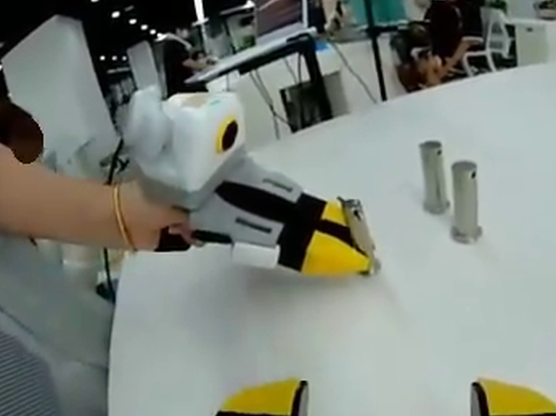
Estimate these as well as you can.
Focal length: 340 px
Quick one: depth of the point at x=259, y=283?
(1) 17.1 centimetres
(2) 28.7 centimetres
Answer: (2)
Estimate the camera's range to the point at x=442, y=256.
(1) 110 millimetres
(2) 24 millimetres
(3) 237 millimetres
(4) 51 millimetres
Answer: (3)
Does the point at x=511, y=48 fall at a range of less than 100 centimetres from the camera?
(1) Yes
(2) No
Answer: (2)
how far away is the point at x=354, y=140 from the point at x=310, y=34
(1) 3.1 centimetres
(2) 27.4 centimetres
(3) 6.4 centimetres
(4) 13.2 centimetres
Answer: (2)
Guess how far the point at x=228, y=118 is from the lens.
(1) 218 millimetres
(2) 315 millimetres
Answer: (1)
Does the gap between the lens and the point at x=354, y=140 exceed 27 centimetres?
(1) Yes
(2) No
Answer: (1)
